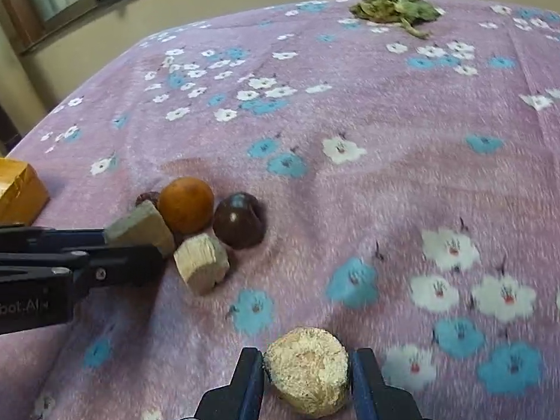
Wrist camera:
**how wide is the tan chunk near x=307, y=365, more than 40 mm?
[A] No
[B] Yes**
A

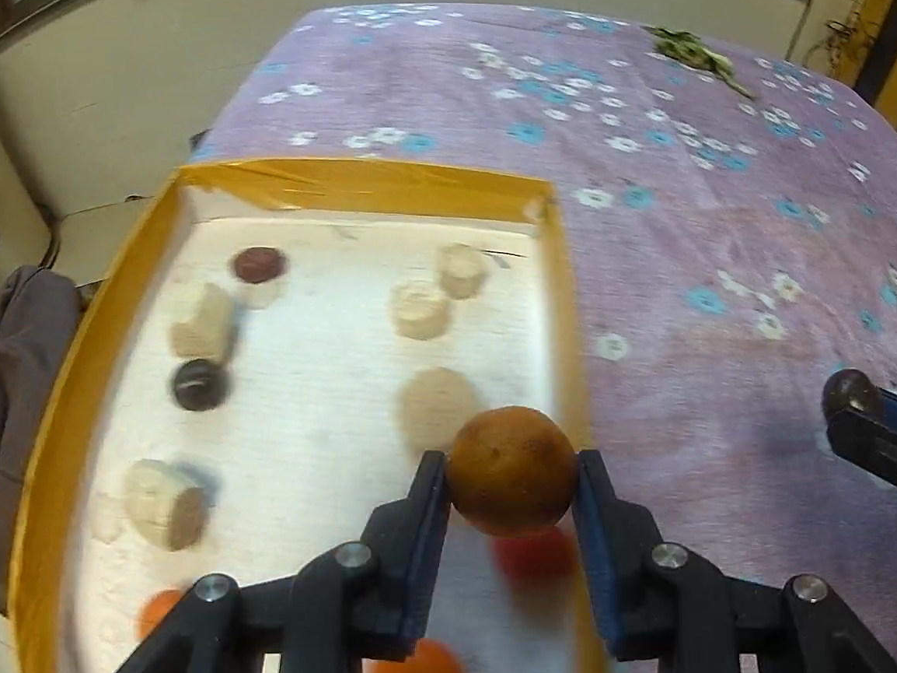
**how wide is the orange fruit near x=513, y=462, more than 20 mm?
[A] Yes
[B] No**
A

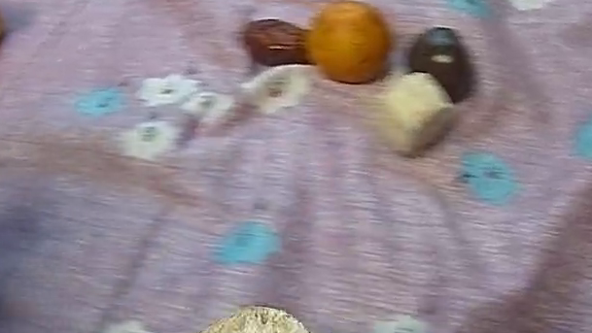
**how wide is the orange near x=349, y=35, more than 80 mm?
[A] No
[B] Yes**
A

